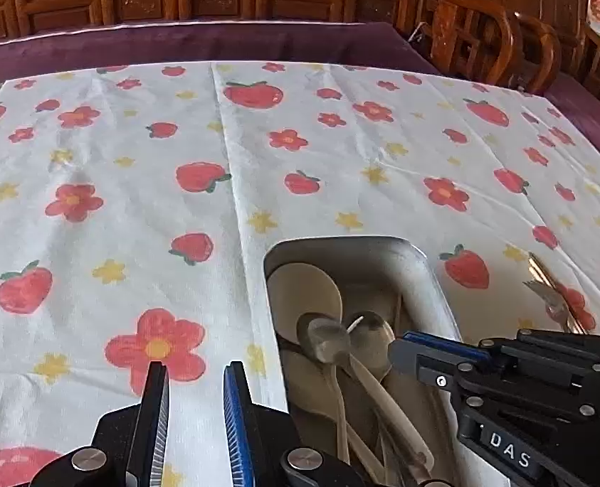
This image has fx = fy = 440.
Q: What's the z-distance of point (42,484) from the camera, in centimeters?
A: 5.9 centimeters.
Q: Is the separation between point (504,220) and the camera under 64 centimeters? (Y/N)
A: Y.
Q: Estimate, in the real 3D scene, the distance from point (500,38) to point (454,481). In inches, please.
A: 36.0 inches.
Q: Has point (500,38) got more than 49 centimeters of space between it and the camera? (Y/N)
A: Y.
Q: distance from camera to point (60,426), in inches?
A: 9.0 inches.
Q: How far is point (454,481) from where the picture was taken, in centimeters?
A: 24.8 centimeters.
